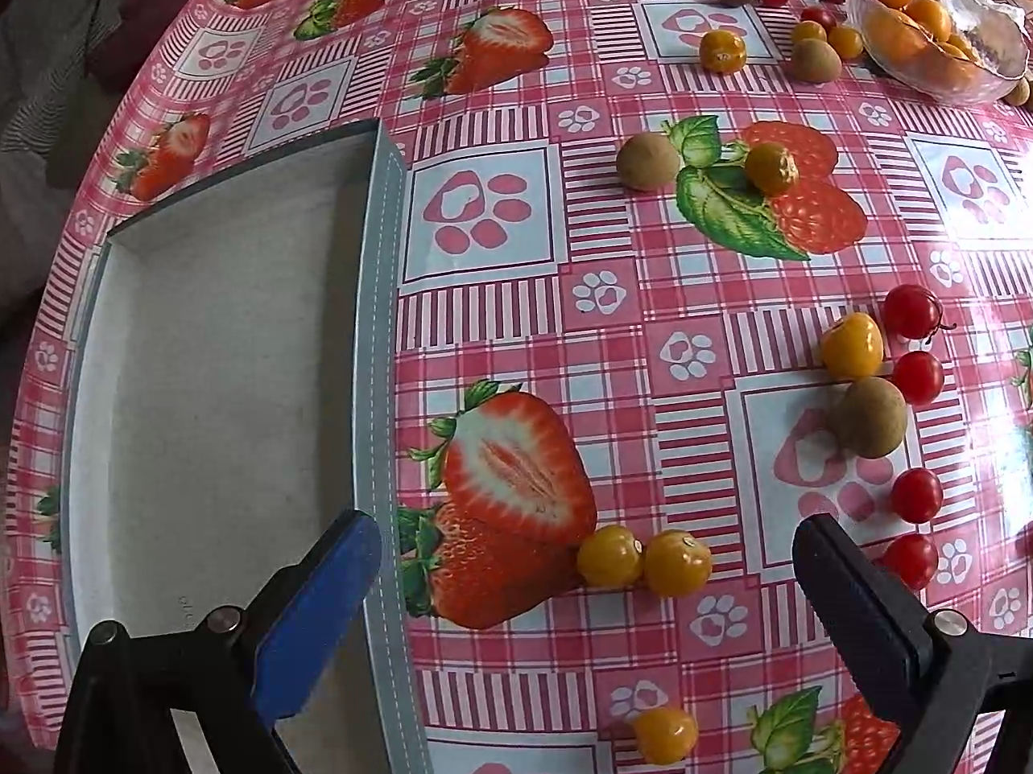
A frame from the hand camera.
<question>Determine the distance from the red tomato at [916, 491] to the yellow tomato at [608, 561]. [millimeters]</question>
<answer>Somewhere around 107mm.</answer>
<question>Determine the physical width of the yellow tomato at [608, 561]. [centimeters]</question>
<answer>It measures about 2.0cm.</answer>
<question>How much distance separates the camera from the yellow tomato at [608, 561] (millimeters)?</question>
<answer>I'd say 144mm.</answer>
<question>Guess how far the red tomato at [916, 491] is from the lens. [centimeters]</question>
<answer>Around 13.8cm.</answer>
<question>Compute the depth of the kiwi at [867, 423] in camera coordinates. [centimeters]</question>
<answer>Somewhere near 14.2cm.</answer>
